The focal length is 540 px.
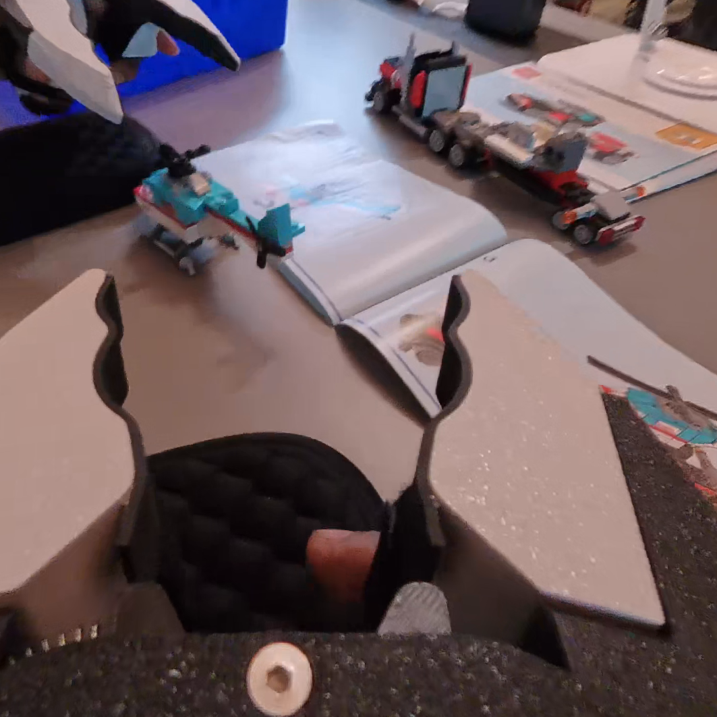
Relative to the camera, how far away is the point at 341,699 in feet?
0.171

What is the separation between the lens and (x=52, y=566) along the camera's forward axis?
0.061 m

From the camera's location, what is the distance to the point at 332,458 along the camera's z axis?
0.208 metres

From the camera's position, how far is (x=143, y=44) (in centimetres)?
31.4

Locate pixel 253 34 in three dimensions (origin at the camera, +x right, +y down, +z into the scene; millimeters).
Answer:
(-106, -324, 502)

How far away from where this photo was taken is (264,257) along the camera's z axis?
24.9 centimetres

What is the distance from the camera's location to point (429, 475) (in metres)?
0.079

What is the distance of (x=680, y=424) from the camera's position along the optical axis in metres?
0.250

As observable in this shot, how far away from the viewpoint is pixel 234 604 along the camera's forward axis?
165 mm

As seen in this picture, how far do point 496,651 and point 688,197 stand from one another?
396 mm

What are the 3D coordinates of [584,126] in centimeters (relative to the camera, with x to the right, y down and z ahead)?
(17.3, -18.4, 43.5)

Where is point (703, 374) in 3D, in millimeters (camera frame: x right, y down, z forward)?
(152, 5, 270)

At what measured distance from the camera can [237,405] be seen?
0.236 metres

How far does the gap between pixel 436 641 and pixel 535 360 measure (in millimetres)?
56
